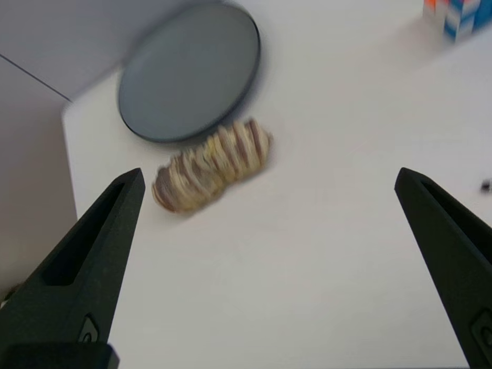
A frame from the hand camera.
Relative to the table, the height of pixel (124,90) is 2.6 cm.
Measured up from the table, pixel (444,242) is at 23.7 cm.
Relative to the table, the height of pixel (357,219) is 0.0 cm.
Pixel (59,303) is 29.0 cm above the table.
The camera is 34.3 cm above the table.
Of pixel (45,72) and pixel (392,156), pixel (45,72) is higher.
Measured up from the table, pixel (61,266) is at 28.4 cm.
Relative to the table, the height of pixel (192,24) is 1.9 cm.
